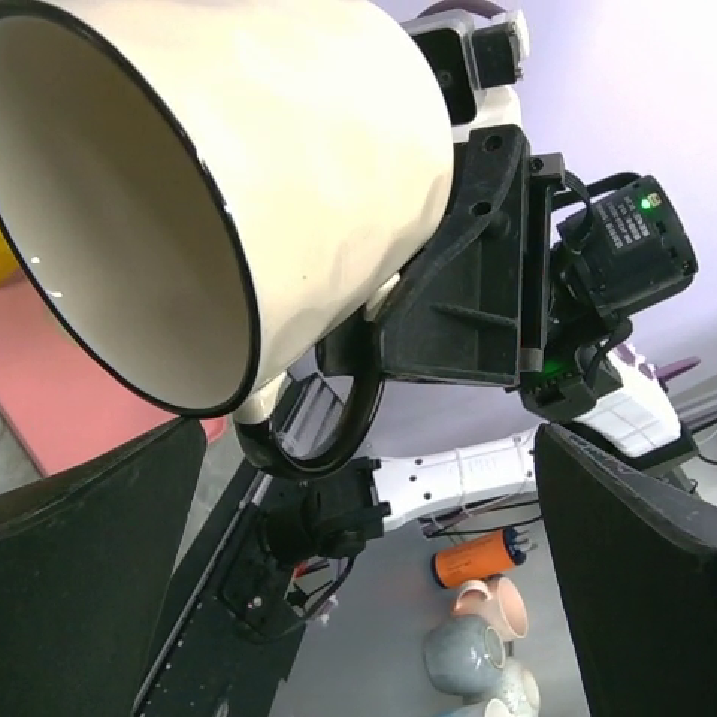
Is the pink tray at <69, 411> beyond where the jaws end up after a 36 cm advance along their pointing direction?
No

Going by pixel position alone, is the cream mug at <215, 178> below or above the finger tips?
Above

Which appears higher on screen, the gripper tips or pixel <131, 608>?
The gripper tips

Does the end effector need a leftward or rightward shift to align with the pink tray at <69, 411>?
Left

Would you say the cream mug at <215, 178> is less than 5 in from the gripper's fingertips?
Yes

